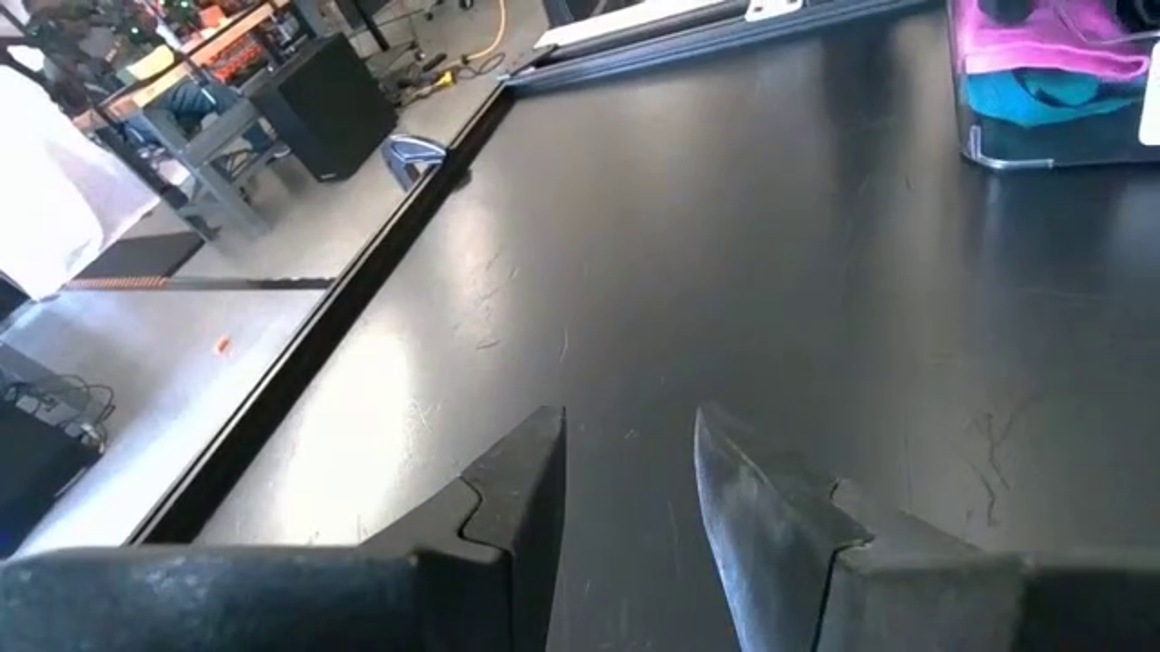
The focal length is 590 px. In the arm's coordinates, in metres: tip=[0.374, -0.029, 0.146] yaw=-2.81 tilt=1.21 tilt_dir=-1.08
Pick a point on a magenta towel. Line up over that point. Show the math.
Magenta towel: at (1037, 44)
Spot straight below the gripper: below the picture
Offset right in the picture ≈ 0.190 m
Offset up in the picture ≈ 0.229 m
Picture right, in the arm's axes = (cos(yaw), sin(yaw)) = (cos(-2.81), sin(-2.81)) = (-0.946, -0.326)
Picture up, in the arm's axes = (-sin(yaw), cos(yaw)) = (0.326, -0.946)
Move = offset right * picture right + offset up * picture up = 0.190 * (-0.946, -0.326) + 0.229 * (0.326, -0.946) = (-0.105, -0.279) m
Target = tip + move = (0.374, -0.029) + (-0.105, -0.279) = (0.269, -0.308) m
Distance to move = sqrt((-0.105)^2 + (-0.279)^2) = 0.298 m
Lined up to begin with (within 0.02 m)? 0.298 >= 0.02, so no
